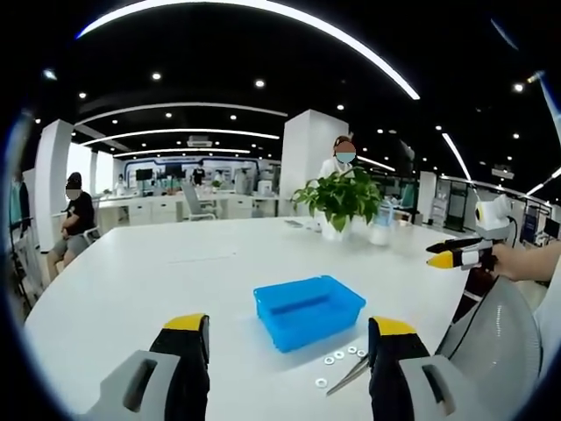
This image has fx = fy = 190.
pixel of the slim metal tweezers	350,374
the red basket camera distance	not in the image
the surface at 171,117 distance to camera	122.1 inches
blue container pixel	309,310
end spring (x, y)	not in view
pixel of the counter	158,273
